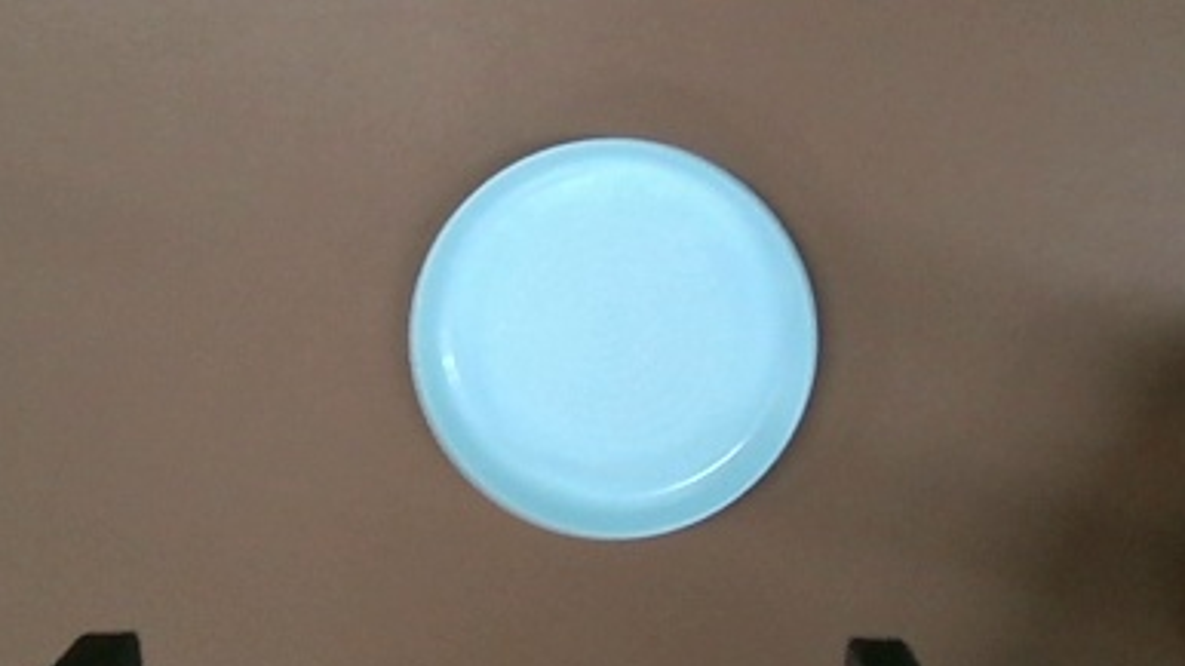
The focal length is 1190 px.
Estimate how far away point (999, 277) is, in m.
0.547
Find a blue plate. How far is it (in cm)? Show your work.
Position in the image: (615, 339)
Edge pixels: (409, 339), (818, 339)
Span in the image = 818 - 409 = 409 px
True span ≈ 19.0 cm
Distance = focal length · true span / span in the image = 1190 · 19.0 / 409 = 55.3 cm
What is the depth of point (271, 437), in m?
0.591
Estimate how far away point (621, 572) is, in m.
0.579
